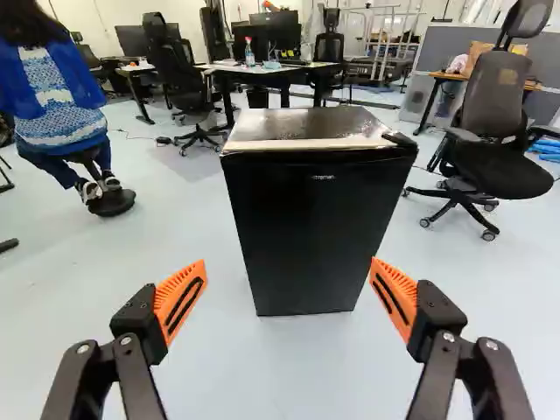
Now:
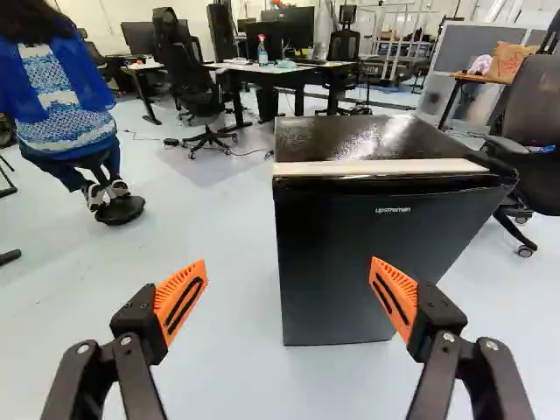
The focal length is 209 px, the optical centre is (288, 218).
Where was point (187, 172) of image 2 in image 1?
[178, 169]
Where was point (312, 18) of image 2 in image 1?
[298, 21]
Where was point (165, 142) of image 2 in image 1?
[158, 140]
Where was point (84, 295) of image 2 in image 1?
[78, 278]
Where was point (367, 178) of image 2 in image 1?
[299, 152]
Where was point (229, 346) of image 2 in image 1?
[209, 318]
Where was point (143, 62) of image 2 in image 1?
[137, 64]
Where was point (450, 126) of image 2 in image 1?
[432, 123]
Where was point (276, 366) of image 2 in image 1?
[251, 334]
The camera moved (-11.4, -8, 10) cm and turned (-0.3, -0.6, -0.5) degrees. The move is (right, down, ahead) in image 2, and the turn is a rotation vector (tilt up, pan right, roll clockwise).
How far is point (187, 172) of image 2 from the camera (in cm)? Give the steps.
In image 1: (178, 169)
Lens distortion: small
With the camera's turn undone = (178, 169) rotated by (0.3, 0.6, 0.5) degrees = (181, 167)
Disparity in x = 181 - 187 = -6 px, too small to triangulate
Depth by eye ~ 208.6 cm
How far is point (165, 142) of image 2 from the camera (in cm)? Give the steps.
In image 1: (158, 140)
Lens distortion: small
With the camera's turn undone = (158, 140) rotated by (0.3, 0.6, 0.5) degrees = (161, 138)
Disparity in x = 161 - 165 = -4 px, too small to triangulate
Depth by eye ~ 268.5 cm
